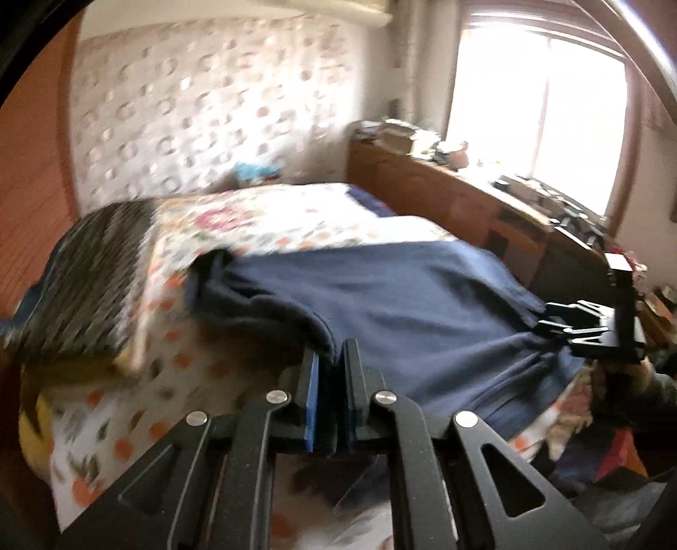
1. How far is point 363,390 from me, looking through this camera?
Point 363,390 is at a depth of 76 mm.
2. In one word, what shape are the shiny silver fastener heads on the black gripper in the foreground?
Round
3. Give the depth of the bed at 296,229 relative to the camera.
The scene depth at the bed at 296,229 is 450 mm.
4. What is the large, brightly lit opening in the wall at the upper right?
A window
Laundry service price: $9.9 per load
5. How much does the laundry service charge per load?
$9.9
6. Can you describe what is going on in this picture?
Black gripper jaws hold part of a dark blue cloth spread over a bed with a floral-patterned sheet, while another gripper is visible at the right in a cluttered, sunlit bedroom.
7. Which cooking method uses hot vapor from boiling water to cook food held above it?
Steaming
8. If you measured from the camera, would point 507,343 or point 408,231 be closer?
In this photo, of point 507,343 and point 408,231, the one closer to the camera is point 507,343.
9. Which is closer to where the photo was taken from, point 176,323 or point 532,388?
Of point 176,323 and point 532,388, the camera is closer to point 532,388.
